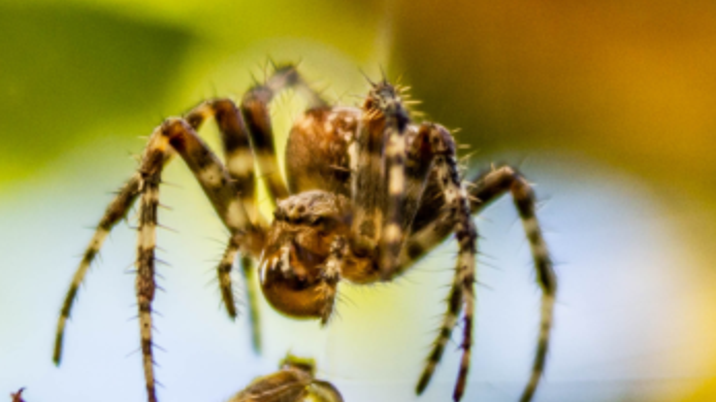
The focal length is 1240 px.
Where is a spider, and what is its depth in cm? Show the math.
Location: (322, 213)
Opposite edges: (110, 205), (537, 225)
Span in pixels = sqrt((537 - 110)**2 + (225 - 205)**2) = 427 px
Actual span ~ 1.1 cm
Distance = focal length * actual span / span in pixels = 1240 * 1.1 / 427 = 3.2 cm
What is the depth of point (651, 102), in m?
0.04
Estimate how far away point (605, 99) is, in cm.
4.5
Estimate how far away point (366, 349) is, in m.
0.04
